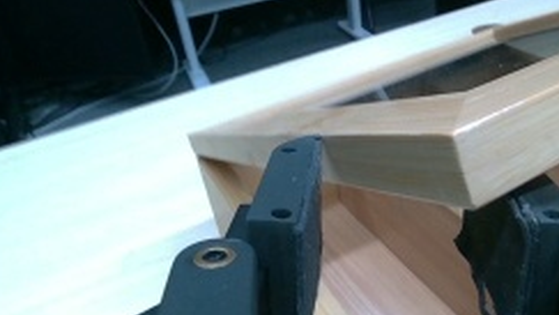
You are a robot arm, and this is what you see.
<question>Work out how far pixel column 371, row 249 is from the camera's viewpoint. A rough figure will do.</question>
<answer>approximately 0.30 m</answer>
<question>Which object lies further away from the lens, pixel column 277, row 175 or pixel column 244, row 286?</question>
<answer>pixel column 277, row 175</answer>
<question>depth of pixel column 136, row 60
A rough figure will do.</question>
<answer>approximately 1.99 m</answer>
